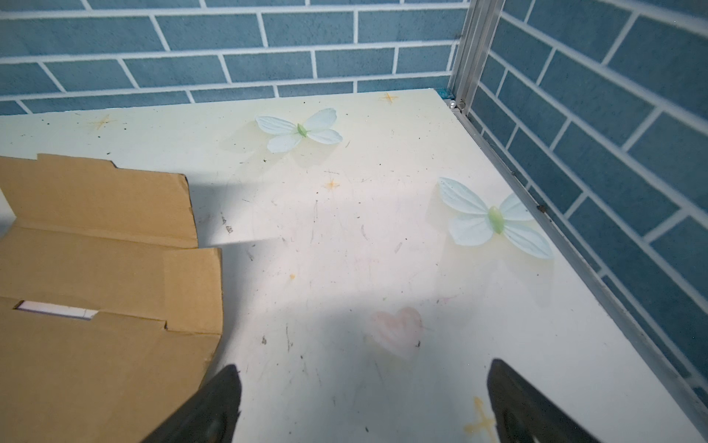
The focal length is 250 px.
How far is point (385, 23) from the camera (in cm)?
35.2
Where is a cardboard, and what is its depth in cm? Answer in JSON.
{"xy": [99, 242], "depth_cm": 20.4}
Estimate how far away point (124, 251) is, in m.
0.20
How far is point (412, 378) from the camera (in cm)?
15.3
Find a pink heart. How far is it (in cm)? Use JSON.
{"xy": [396, 331], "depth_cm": 17.1}
